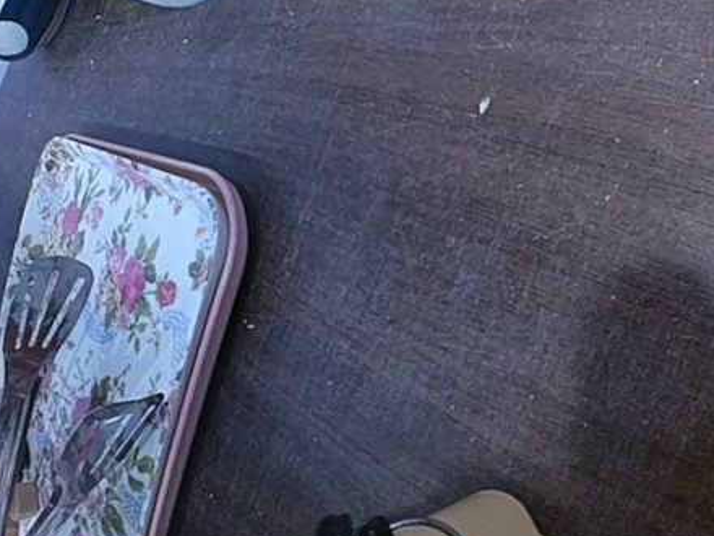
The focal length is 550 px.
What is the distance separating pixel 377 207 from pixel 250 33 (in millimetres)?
118

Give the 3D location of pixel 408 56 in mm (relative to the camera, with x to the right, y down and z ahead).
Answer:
(18, -72, 178)

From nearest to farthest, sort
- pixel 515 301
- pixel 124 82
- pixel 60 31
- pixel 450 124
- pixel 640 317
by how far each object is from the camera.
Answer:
pixel 640 317 < pixel 515 301 < pixel 450 124 < pixel 124 82 < pixel 60 31

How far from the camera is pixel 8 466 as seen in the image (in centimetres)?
26.7

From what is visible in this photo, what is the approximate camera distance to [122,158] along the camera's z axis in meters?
0.237

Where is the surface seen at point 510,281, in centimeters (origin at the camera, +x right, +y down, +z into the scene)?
(4.1, 0.4, 14.5)

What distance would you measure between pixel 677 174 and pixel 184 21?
0.842ft

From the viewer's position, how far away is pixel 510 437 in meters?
0.138

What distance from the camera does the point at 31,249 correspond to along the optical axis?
1.029 feet

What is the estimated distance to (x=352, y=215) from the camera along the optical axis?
180mm

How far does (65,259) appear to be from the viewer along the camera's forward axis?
0.931ft

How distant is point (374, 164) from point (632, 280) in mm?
90

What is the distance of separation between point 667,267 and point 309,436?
0.121 metres

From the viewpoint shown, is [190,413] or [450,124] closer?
[450,124]

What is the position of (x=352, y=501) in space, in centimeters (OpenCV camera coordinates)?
(-0.1, 7.3, 16.2)

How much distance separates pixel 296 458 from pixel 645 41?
16.9cm

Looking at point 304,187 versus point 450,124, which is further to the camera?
point 304,187

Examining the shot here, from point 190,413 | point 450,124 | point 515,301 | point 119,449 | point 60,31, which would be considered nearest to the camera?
point 515,301

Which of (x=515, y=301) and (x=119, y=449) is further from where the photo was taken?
(x=119, y=449)

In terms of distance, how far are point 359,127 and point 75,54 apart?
0.311 meters

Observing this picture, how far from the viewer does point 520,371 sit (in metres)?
0.139

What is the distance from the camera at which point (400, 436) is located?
157 millimetres

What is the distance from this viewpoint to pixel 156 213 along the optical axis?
0.238 metres
